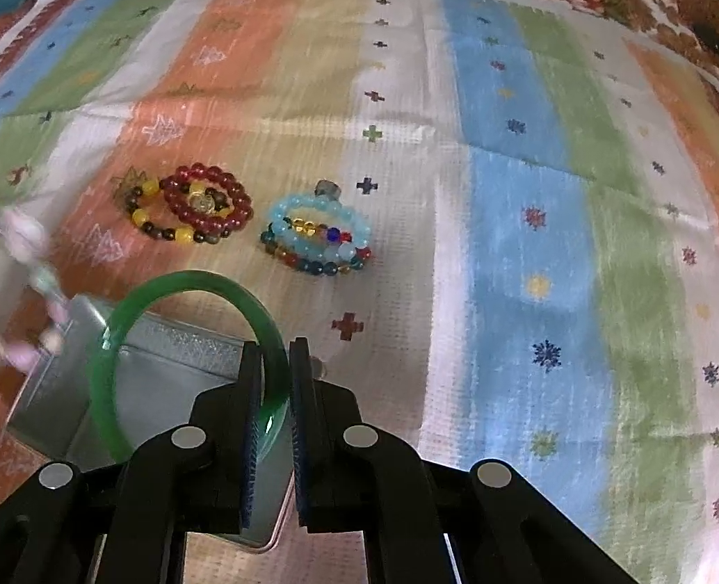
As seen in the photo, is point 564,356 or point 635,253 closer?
point 564,356

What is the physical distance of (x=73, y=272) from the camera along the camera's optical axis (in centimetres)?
25.6

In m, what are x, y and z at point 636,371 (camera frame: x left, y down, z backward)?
(-0.211, 0.063, -0.270)

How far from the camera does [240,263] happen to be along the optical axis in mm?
285

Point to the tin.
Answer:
[172, 355]

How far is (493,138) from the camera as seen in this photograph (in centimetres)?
36.2

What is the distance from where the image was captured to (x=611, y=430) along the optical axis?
0.808ft

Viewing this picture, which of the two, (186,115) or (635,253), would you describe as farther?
(186,115)

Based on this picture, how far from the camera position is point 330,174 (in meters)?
0.326

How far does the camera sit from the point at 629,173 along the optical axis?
367 mm

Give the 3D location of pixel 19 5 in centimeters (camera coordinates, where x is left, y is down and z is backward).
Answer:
(62.5, -54.5, -47.9)

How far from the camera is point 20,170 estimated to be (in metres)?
0.300

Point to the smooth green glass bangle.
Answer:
(143,306)

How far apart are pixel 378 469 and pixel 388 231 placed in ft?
0.798

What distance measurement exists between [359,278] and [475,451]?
13.5 centimetres

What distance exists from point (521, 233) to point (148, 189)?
29.5 centimetres

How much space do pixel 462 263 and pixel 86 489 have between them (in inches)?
10.68

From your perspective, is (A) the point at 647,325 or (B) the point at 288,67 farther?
(B) the point at 288,67

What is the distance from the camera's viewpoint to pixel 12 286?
24.0 cm
